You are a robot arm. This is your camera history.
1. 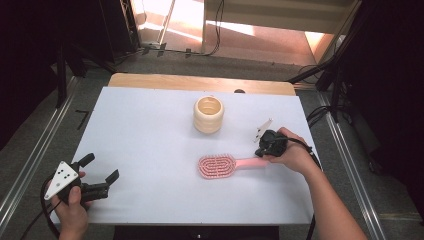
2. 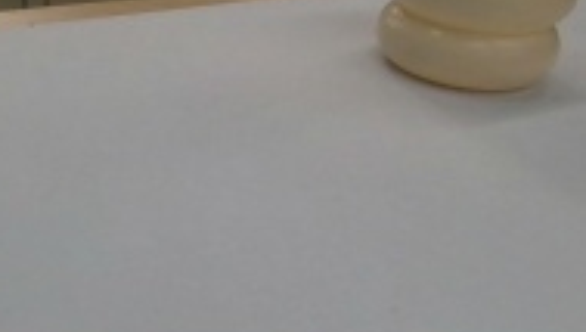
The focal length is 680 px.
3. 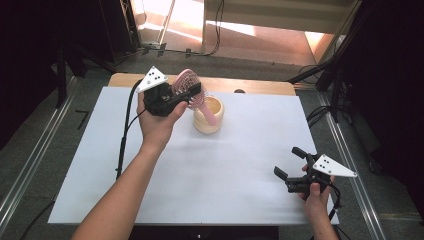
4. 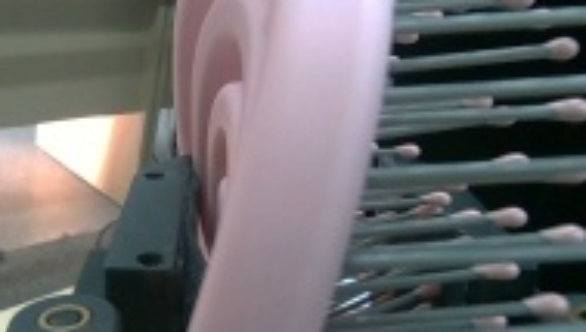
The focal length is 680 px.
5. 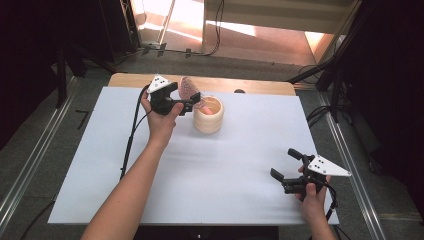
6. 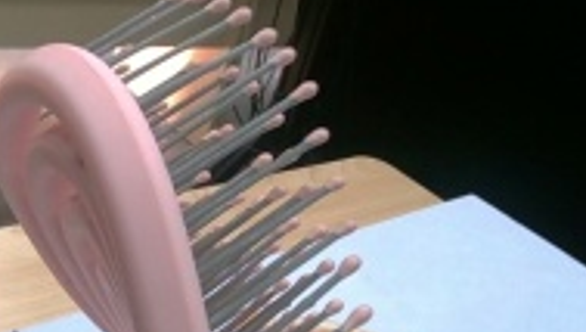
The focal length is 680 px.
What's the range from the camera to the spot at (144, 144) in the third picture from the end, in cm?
~190.9cm
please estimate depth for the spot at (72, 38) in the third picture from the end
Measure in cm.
~166.7cm
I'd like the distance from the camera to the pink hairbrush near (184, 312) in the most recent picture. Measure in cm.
~7.1cm
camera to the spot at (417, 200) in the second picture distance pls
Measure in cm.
~28.6cm
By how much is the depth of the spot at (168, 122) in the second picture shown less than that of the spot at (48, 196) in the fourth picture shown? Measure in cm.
166.3cm
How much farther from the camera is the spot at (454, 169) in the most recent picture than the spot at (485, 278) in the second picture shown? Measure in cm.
112.1cm
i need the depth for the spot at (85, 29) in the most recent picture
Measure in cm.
~156.3cm
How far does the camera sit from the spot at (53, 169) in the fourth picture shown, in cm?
~214.8cm
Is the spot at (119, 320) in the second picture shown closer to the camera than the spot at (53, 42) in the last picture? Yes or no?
yes
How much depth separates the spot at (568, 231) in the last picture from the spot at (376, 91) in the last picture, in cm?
~23.9cm
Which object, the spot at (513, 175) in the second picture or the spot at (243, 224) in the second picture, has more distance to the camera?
the spot at (513, 175) in the second picture
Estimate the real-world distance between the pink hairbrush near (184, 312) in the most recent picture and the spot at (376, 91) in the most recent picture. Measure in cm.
~141.9cm
